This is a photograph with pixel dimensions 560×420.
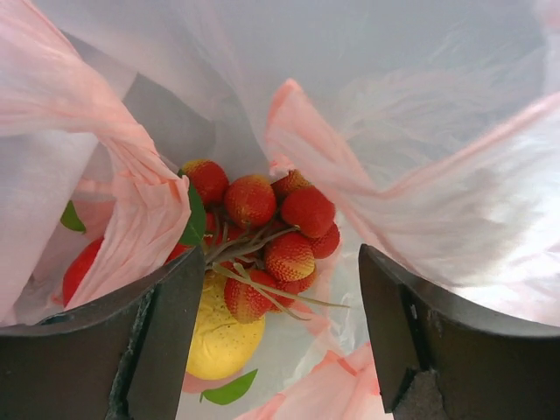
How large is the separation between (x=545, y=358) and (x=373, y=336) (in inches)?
3.26

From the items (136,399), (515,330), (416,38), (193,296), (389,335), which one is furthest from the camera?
(416,38)

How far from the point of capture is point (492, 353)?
5.4 centimetres

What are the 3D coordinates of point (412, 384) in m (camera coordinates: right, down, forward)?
(0.033, 0.045, 0.088)

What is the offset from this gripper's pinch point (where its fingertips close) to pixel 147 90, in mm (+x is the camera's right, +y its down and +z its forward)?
(-110, -117, 129)

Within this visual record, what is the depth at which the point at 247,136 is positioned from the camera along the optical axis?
0.295 meters

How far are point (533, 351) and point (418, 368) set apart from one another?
0.043 m

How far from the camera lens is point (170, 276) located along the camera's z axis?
0.106m

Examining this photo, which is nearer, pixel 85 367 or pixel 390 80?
pixel 85 367

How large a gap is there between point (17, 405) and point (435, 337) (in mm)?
76

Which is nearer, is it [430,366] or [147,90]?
[430,366]

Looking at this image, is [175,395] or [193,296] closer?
[175,395]

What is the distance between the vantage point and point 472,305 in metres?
0.084

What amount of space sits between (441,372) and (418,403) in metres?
0.019

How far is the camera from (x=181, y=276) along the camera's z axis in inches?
4.55

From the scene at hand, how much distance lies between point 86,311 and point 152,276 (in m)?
0.028

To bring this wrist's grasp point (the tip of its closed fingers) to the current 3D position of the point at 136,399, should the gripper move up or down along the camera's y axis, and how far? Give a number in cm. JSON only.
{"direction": "down", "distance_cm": 2.6}

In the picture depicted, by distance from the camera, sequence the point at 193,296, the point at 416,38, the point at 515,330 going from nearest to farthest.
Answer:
the point at 515,330
the point at 193,296
the point at 416,38

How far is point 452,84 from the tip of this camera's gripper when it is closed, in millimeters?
225

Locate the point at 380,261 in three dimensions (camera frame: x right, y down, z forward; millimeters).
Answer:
(34, 18, 121)

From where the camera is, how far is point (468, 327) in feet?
0.208

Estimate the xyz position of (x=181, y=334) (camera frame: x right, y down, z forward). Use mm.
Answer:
(-35, 41, 115)

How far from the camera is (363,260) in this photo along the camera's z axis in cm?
14.0

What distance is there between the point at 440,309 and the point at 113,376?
0.240 feet

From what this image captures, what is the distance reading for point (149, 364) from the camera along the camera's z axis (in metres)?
0.088

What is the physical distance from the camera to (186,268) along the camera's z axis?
12.2 centimetres

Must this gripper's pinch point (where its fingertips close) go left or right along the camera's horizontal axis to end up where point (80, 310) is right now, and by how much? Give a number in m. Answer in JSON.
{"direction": "left", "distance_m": 0.047}
